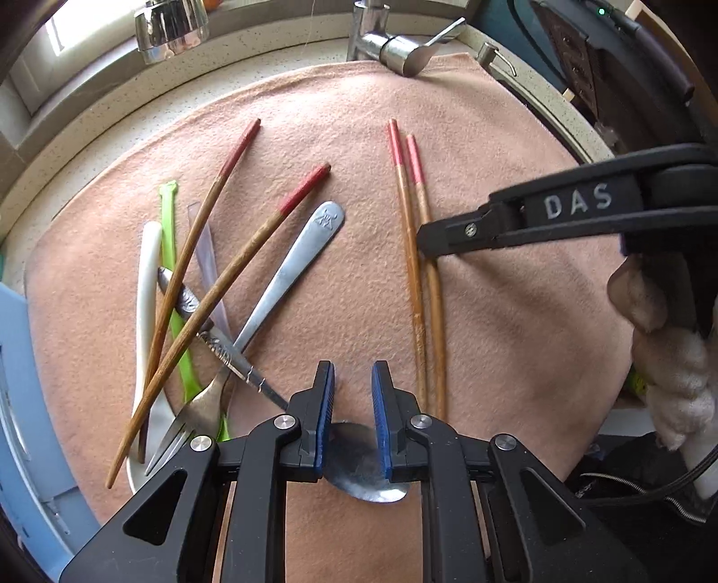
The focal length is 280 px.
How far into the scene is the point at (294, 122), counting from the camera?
6 in.
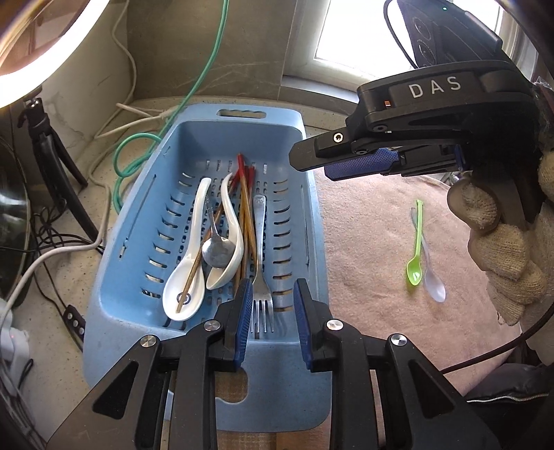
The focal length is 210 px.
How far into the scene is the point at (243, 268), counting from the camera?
9 in.
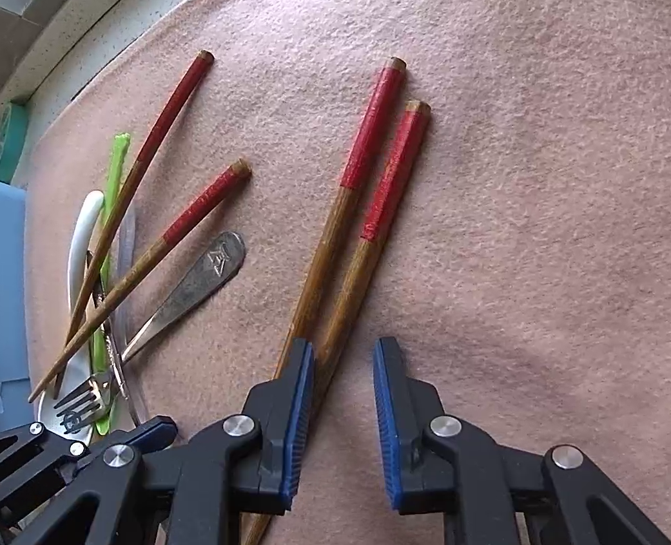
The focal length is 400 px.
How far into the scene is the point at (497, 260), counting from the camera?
4 in.
